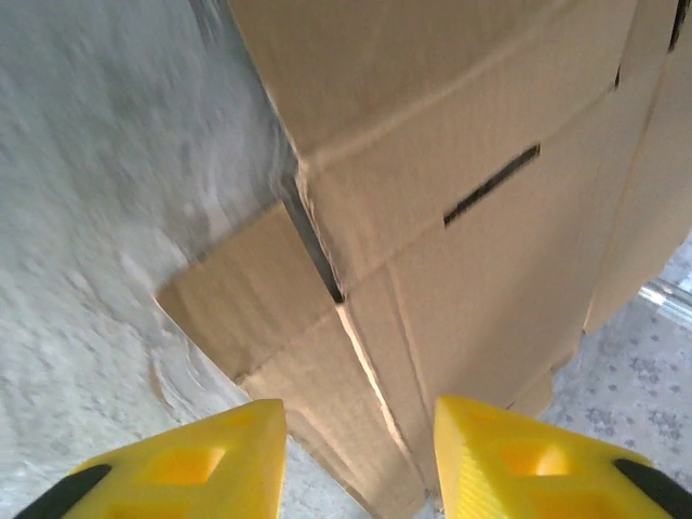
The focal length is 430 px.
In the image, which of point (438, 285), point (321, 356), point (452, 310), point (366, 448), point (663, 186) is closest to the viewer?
point (321, 356)

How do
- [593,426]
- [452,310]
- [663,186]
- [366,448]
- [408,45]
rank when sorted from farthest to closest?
[593,426], [663,186], [366,448], [452,310], [408,45]

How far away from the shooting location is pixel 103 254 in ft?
0.33

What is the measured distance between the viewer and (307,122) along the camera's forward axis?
0.380 ft

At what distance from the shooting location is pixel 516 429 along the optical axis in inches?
2.83

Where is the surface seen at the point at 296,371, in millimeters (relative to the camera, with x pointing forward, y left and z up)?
(170, 22, -44)

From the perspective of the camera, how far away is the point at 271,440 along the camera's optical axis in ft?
0.26

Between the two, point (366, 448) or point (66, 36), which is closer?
point (66, 36)

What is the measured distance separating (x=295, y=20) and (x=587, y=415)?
2.573 ft

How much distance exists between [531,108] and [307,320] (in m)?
0.13

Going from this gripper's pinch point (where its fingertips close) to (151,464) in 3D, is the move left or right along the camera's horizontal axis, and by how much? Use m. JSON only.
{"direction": "left", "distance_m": 0.032}

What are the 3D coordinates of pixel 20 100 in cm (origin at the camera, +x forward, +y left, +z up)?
(7.7, 6.1, 2.9)

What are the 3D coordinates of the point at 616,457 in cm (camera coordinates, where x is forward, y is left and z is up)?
(6.2, -4.0, -2.9)

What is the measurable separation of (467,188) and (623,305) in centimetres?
41.7

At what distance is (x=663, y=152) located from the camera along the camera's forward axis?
12.05 inches

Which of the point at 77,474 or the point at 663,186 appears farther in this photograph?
the point at 663,186

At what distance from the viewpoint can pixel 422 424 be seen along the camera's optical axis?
28.3 cm

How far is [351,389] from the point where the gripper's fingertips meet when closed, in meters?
0.11

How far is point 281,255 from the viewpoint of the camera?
134 millimetres

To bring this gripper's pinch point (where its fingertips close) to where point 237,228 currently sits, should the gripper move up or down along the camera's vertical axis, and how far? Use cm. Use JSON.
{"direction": "up", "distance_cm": 4.4}

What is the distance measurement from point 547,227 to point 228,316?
19.4cm

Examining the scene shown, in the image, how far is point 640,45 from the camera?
0.21 meters

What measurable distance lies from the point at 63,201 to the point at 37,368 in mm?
45

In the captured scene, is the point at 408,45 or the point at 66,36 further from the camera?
the point at 408,45

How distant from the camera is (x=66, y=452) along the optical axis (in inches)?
4.80

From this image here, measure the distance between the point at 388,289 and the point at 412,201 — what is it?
0.131 feet

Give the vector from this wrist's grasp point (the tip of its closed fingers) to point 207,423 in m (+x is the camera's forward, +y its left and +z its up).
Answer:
(-0.016, 0.028, 0.005)
